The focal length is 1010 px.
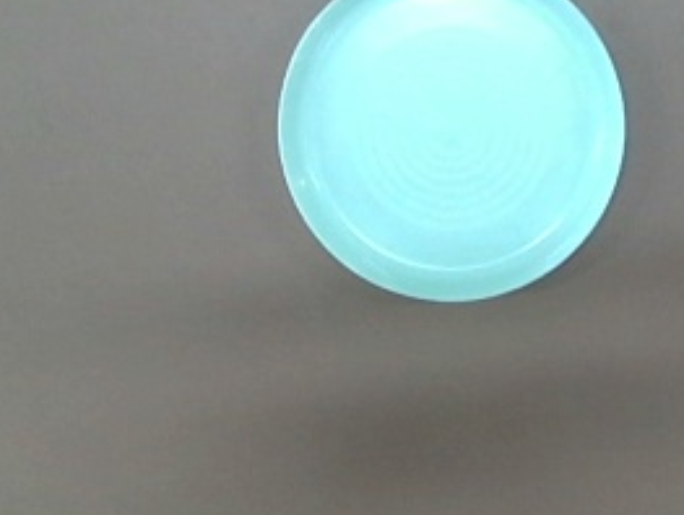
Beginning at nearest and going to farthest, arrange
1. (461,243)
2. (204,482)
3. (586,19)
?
(586,19) < (461,243) < (204,482)

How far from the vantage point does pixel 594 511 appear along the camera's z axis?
1.884 feet

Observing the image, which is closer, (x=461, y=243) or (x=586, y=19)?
(x=586, y=19)

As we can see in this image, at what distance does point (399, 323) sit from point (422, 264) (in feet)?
0.13

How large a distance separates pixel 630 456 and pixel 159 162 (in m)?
0.31

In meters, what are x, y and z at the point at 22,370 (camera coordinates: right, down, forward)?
(-0.184, 0.066, 0.602)

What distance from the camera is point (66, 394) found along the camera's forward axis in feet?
1.97

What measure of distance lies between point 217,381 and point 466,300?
0.496ft

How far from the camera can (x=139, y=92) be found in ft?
1.84

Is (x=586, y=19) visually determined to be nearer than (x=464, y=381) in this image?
Yes

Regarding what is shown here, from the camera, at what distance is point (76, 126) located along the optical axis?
57.0 centimetres

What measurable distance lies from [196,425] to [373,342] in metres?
0.12

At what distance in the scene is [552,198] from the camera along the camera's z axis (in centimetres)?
53.9

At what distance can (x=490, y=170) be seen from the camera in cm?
54.2

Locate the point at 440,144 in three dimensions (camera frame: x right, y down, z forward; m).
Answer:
(0.054, -0.061, 0.544)

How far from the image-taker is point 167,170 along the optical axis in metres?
0.57

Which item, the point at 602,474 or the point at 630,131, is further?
the point at 602,474

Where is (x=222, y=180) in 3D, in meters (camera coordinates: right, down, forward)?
(-0.065, -0.043, 0.565)

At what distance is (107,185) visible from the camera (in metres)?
0.57

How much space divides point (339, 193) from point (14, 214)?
185 mm

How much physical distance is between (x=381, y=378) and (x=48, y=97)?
0.24m

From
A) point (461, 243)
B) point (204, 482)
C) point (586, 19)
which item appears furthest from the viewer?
point (204, 482)

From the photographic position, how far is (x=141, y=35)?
0.56 meters
